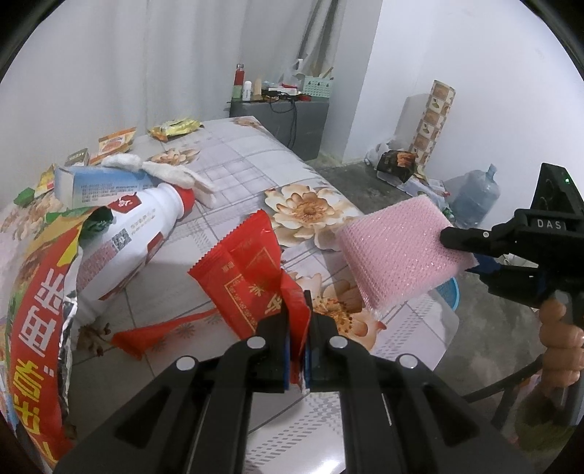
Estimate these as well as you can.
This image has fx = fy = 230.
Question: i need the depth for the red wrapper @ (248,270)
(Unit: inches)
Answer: ~4.8in.

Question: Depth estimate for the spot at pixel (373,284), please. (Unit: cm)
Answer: ~15.7cm.

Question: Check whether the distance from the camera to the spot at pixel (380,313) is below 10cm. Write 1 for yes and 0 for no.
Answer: 0

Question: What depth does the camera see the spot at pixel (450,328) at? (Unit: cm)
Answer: ~16.8cm.

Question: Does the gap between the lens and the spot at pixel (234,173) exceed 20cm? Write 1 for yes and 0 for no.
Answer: 1

